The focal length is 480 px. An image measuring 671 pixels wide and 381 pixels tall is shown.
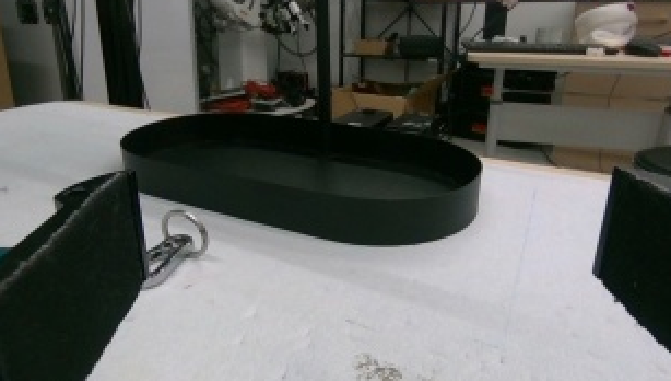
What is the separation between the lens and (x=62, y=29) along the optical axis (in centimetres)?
177.2

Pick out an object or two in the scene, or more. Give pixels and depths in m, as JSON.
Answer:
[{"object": "key clip", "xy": [173, 244], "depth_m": 0.268}]

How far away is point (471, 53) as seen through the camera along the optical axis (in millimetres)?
1422

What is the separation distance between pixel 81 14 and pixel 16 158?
159.5 centimetres

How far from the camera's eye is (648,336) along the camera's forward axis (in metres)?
0.215

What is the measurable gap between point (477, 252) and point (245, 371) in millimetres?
154

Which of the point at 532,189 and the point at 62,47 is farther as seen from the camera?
the point at 62,47

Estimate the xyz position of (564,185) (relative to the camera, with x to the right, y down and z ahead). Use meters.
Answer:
(0.184, -0.005, 0.388)

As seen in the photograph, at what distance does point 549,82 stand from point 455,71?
0.539 m

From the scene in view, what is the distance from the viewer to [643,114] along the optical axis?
171.3cm

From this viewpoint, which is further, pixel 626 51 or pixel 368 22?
pixel 368 22

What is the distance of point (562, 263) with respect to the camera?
10.75 inches

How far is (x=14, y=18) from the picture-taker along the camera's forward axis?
2004 millimetres

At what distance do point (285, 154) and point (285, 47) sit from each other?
322.9cm

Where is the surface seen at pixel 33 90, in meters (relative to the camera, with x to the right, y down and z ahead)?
(-1.394, -0.459, 2.108)

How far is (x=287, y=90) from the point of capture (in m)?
3.432

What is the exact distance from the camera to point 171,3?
6.917 feet

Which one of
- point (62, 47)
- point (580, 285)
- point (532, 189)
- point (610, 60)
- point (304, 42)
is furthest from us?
point (304, 42)
